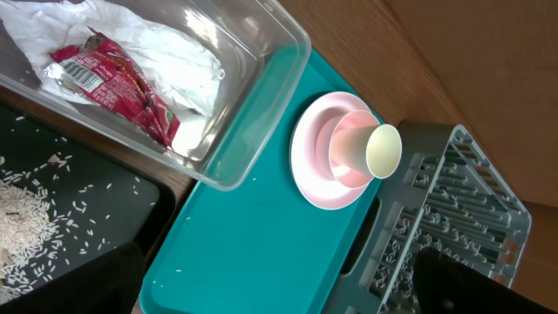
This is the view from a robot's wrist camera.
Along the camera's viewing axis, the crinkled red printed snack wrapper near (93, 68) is 9.5 inches out.
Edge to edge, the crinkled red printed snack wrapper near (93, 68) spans 2.0 inches.
